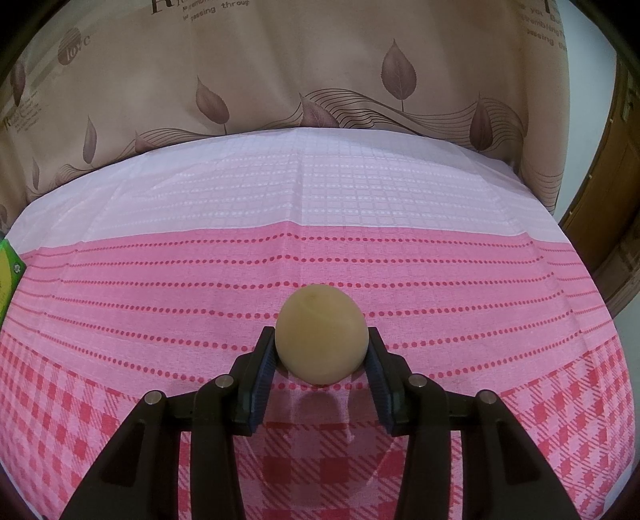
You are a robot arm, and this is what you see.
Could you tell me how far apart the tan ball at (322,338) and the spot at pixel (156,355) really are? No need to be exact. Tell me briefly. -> Best guess: 10cm.
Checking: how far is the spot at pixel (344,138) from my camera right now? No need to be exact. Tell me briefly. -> 29cm.
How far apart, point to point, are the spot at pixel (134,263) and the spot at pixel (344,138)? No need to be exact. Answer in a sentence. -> My estimate is 28cm.
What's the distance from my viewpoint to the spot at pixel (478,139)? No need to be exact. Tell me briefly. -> Looks like 30cm.
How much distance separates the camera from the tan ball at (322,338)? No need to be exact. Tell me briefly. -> Approximately 9cm.
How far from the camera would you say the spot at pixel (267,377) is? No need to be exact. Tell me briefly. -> Maybe 9cm.
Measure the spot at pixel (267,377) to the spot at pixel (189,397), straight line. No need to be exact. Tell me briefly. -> 3cm
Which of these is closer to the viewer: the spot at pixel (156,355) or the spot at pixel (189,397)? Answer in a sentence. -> The spot at pixel (189,397) is nearer the lens.
